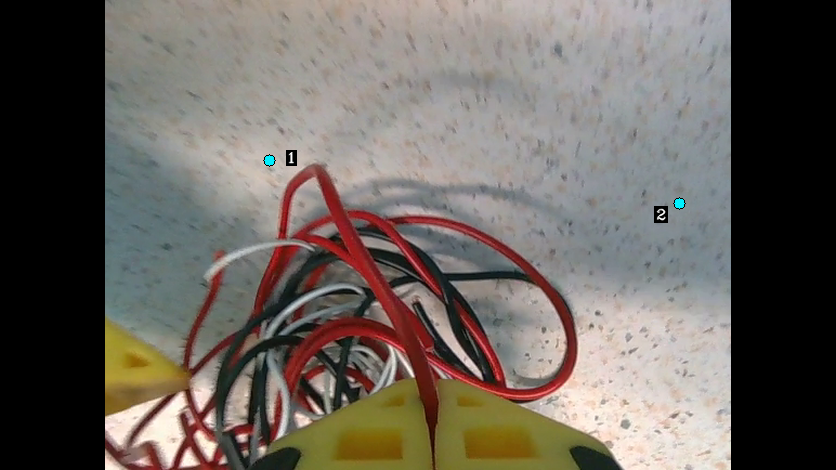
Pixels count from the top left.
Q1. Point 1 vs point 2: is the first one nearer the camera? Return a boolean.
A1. false

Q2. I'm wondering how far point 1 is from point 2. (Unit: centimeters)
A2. 16.1 centimeters

